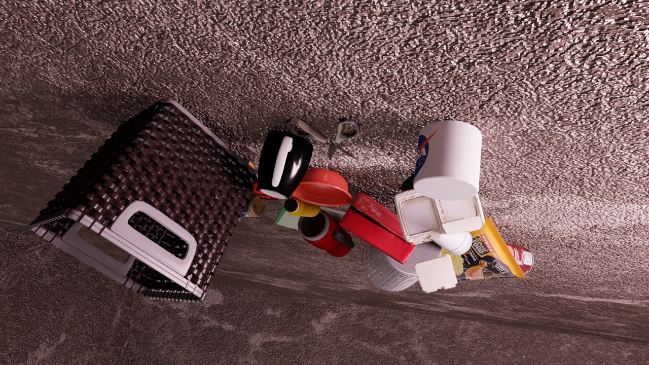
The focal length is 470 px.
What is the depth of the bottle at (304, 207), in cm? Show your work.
Edges: (284, 202), (318, 213)
Real span ≈ 8.0 cm
Span in the image = √((318 - 284)² + (213 - 202)²) = 36 px
Distance = focal length · real span / span in the image = 470 · 8.0 / 36 = 104.4 cm
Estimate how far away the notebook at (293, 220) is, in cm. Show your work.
Edges: (275, 219), (341, 218)
Real span ≈ 17.9 cm
Span in the image = √((341 - 275)² + (219 - 218)²) = 66 px
Distance = focal length · real span / span in the image = 470 · 17.9 / 66 = 127.5 cm
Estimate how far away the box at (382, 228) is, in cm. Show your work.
Edges: (348, 207), (414, 247)
Real span ≈ 15.8 cm
Span in the image = √((414 - 348)² + (247 - 207)²) = 77 px
Distance = focal length · real span / span in the image = 470 · 15.8 / 77 = 96.4 cm
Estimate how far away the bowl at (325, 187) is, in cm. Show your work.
Edges: (298, 185), (351, 198)
Real span ≈ 11.2 cm
Span in the image = √((351 - 298)² + (198 - 185)²) = 55 px
Distance = focal length · real span / span in the image = 470 · 11.2 / 55 = 95.7 cm
